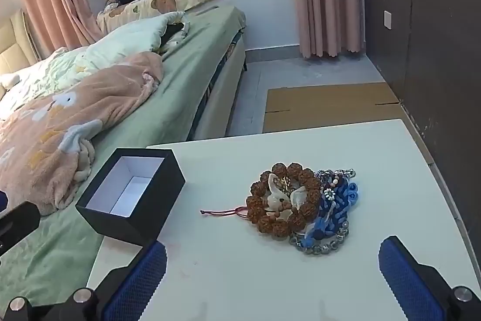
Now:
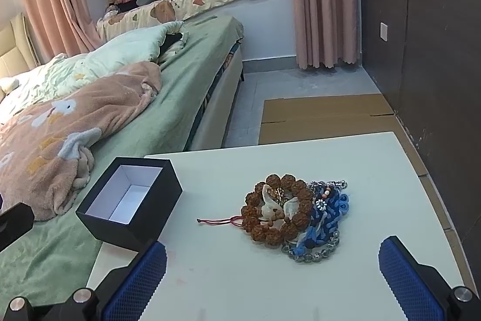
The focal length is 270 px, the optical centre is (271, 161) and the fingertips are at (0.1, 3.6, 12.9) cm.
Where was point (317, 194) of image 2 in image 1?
[325, 183]
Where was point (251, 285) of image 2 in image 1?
[257, 279]
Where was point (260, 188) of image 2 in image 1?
[266, 178]
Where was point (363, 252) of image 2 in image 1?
[371, 244]
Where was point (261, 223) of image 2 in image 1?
[267, 214]
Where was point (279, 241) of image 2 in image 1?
[286, 232]
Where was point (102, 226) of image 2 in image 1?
[103, 220]
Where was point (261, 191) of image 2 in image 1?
[267, 180]
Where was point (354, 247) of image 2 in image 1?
[362, 238]
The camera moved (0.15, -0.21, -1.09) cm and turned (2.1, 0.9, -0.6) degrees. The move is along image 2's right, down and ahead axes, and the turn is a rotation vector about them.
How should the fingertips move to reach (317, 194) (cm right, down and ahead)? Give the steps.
In image 1: (325, 183)
Lens distortion: small
Corrected for the turn = (325, 183) rotated by (-2.1, -0.9, 0.6) degrees = (321, 193)
Shift in x = 321 − 317 = 4 px, too small to triangulate
Depth by eye ≈ 31.7 cm
Right of the camera = (x − centre x) × depth ÷ focal length = (317 − 271) × 31.7 ÷ 270 = 5.4 cm
Down from the camera = (y − centre y) × depth ÷ focal length = (194 − 161) × 31.7 ÷ 270 = 3.9 cm
From the fingertips = (right, down, depth) − fingertips = (5.4, 3.9, 31.7) − (0.1, 3.6, 12.9) = (5.3, 0.3, 18.8) cm
Between the fingers? no
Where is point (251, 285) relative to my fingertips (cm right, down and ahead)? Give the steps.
In image 1: (257, 279)
Lens distortion: too large to triangulate
Depth by eye ≈ 26.4 cm
Right of the camera ≈ -2.1 cm
Down from the camera ≈ 13.1 cm
From the fingertips = (right, down, depth) − fingertips = (-2.1, 13.1, 26.4) − (0.1, 3.6, 12.9) = (-2.2, 9.5, 13.5) cm
Between the fingers? no
